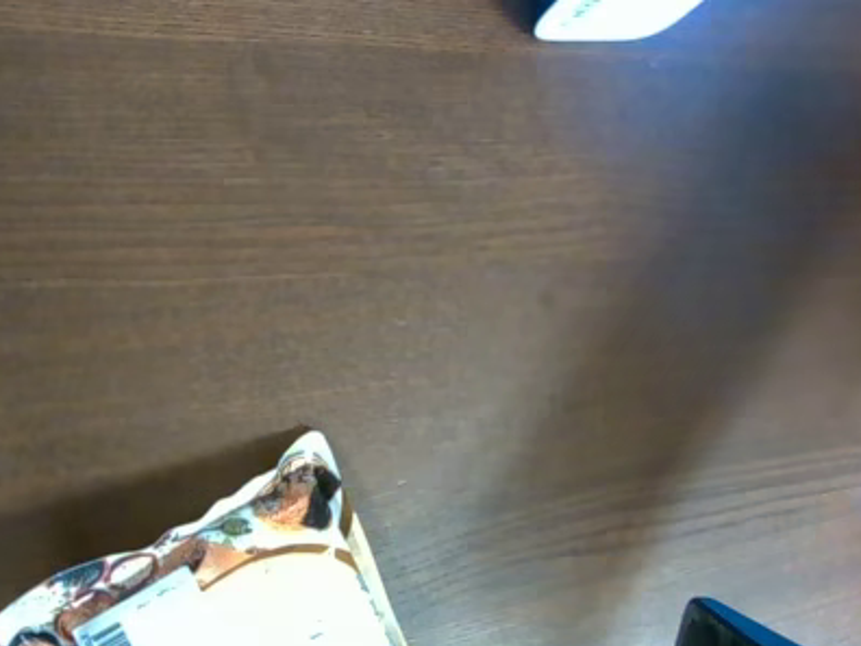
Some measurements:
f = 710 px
[request] Gripper stays still; the small white barcode moves. Left or right in the image to align?
[reply] right
[request] Is a 8 cm forward movement of the gripper going to undershoot the small white barcode with the fingertips?
[reply] yep
[request] Considering only vertical motion in the image, which direction moves the gripper toward the small white barcode?
[reply] down
